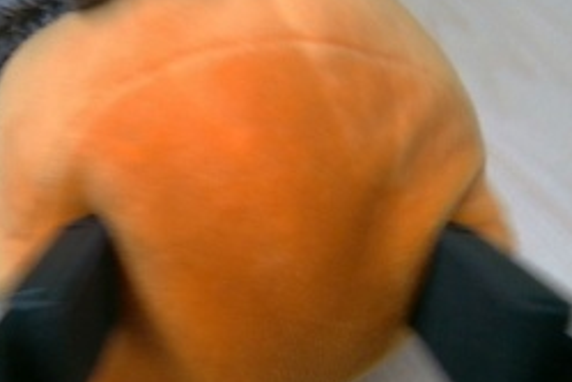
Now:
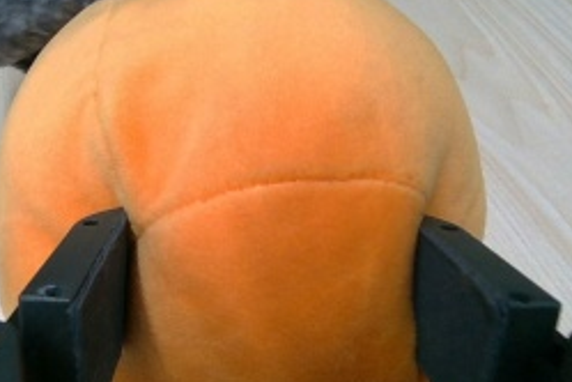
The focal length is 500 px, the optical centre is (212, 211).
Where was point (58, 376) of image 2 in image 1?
on the gripper
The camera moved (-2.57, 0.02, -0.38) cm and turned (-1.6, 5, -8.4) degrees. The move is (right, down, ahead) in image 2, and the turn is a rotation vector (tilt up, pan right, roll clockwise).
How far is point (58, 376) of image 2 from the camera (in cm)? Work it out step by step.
In image 1: it moves with the camera, so can't triangulate
Estimated depth ~ 6.5 cm
